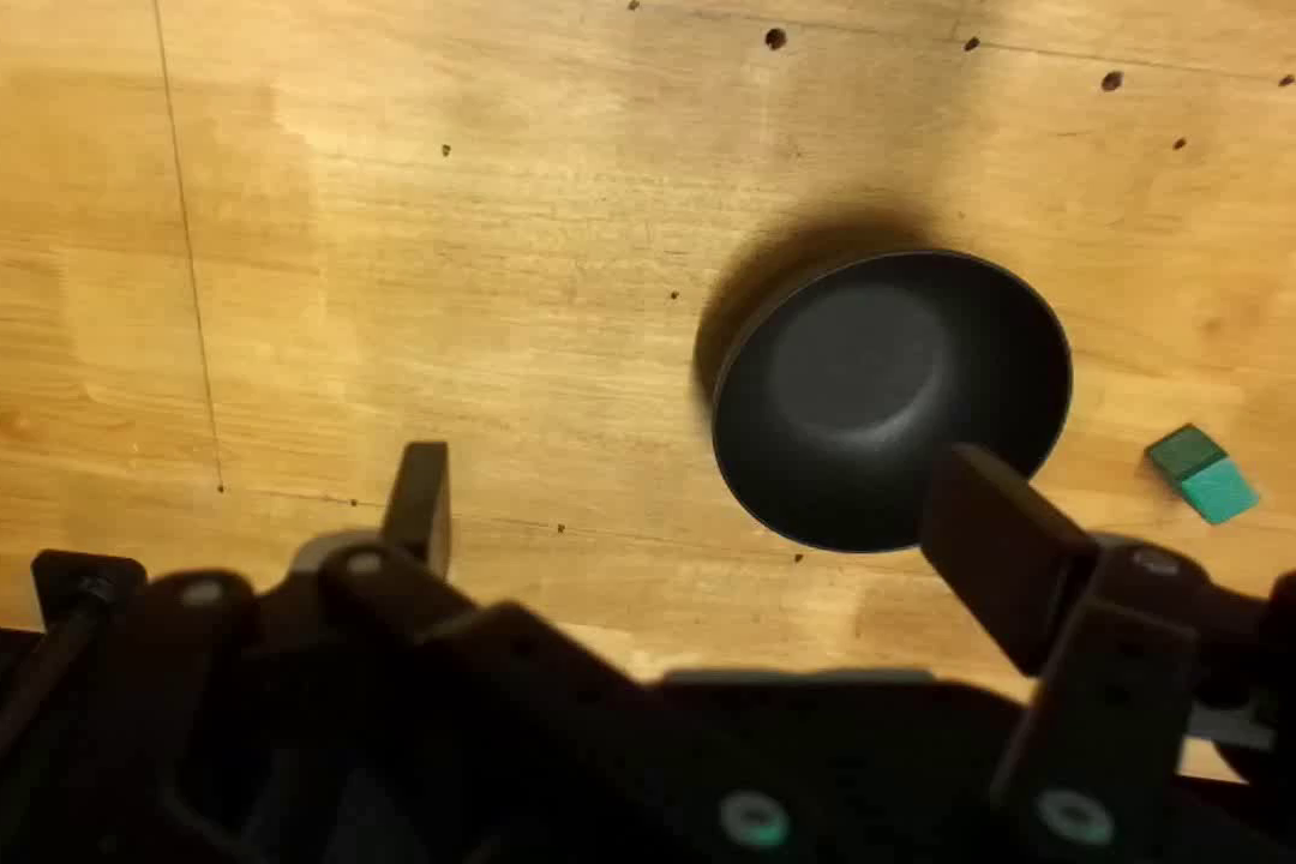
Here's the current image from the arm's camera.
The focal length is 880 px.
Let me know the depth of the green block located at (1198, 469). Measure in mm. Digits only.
473
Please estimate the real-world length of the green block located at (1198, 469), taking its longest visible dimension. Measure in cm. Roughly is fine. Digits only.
6
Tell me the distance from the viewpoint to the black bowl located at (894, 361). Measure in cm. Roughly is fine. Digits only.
48
